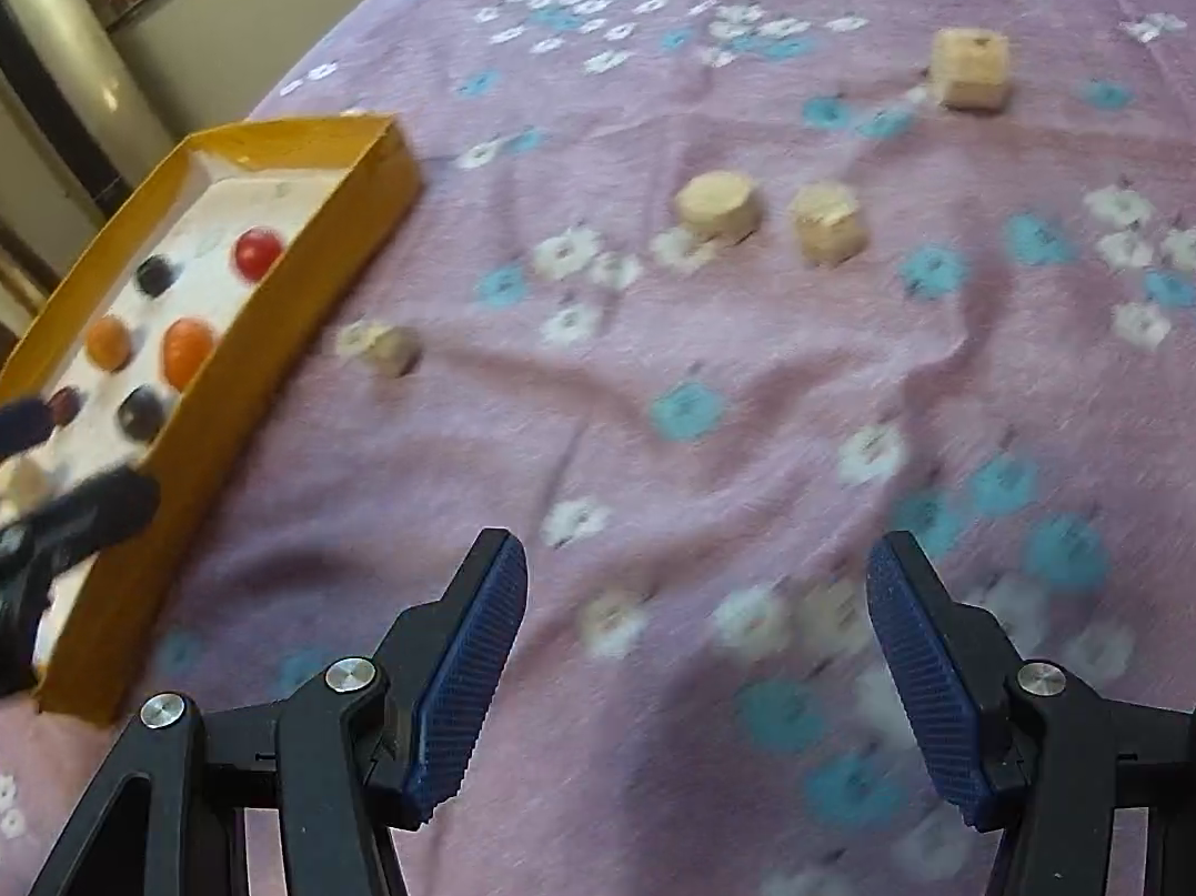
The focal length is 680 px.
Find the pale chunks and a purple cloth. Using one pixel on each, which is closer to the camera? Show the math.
Pale chunks: at (830, 224), depth ≈ 21.6 cm
Purple cloth: at (918, 402), depth ≈ 18.9 cm
Comparison: 18.9 < 21.6
Closer to the camera: purple cloth
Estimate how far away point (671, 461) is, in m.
0.196
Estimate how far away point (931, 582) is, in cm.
9.6
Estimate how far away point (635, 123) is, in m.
0.303
